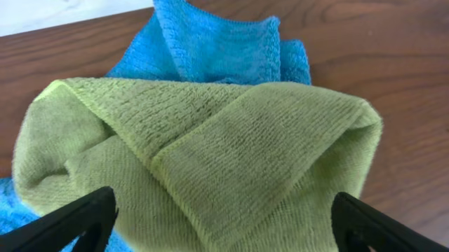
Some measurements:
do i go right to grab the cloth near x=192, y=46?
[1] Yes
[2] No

2

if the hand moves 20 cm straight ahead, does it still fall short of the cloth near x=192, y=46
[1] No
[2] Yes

1

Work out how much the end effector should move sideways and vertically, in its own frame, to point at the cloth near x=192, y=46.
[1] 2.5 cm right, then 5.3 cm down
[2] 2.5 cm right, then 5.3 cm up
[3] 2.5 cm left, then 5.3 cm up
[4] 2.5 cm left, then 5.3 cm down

3

